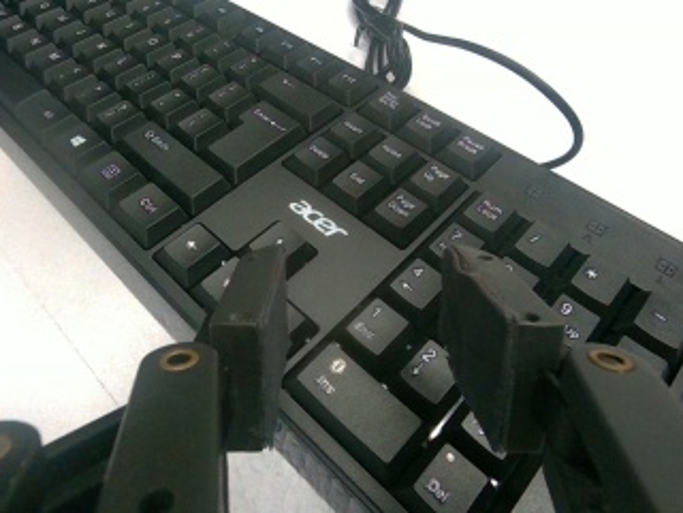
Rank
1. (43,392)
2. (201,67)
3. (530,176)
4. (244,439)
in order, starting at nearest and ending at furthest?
(244,439) → (43,392) → (530,176) → (201,67)

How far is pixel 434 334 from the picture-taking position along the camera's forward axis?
0.132m

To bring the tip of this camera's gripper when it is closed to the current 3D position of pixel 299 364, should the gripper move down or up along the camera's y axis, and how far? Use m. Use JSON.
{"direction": "down", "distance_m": 0.023}

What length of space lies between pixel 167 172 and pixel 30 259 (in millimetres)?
59

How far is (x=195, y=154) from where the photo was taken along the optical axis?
0.568 feet

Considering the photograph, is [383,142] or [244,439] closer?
[244,439]

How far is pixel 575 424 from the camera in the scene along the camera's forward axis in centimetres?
6.4

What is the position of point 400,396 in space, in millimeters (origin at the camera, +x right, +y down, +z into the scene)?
(15, 37, 122)

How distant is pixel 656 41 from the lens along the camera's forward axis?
266 millimetres

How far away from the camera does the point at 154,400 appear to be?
60mm

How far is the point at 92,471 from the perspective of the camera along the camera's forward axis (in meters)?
0.062

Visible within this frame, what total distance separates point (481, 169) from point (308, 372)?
0.096 m

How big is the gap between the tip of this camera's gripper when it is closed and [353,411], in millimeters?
32

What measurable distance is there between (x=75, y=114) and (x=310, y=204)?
113mm

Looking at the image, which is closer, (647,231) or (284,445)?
(284,445)

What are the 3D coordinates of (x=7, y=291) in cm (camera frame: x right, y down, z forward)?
(-11.4, 1.2, 15.3)

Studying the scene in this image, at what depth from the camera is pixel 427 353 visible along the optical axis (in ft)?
0.409

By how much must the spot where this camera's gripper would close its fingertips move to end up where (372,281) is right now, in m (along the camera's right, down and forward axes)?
(0.005, 0.001, 0.029)

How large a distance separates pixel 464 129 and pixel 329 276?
8.4 centimetres

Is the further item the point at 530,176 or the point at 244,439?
the point at 530,176

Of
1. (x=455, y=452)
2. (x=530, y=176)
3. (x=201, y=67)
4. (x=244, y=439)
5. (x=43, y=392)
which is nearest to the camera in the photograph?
(x=244, y=439)

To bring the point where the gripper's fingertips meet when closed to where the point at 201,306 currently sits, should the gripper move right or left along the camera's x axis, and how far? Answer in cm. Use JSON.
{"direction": "left", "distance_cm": 4.5}

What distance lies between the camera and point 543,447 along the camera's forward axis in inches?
2.95

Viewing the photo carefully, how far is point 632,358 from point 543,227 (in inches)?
3.43

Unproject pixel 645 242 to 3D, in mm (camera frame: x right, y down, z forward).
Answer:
(97, -4, 151)

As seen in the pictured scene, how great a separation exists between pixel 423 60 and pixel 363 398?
19.1cm

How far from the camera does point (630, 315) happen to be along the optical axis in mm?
135
